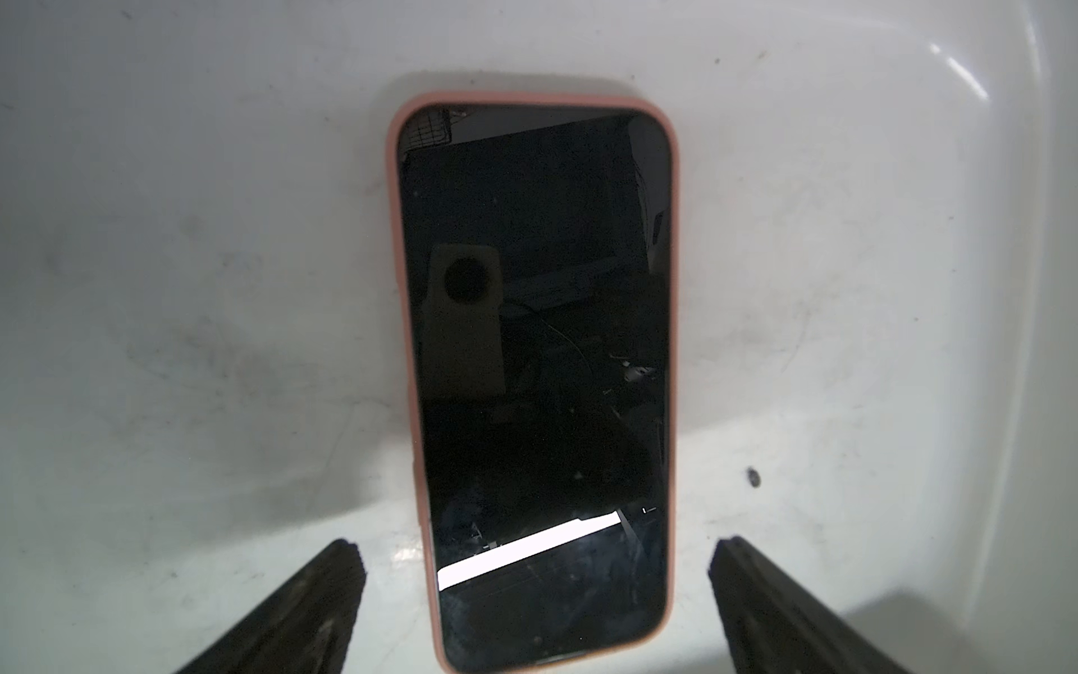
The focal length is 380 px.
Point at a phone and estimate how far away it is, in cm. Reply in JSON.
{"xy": [533, 186], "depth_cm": 9.4}
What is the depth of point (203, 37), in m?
0.084
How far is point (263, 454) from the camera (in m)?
0.102
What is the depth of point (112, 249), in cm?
8.8
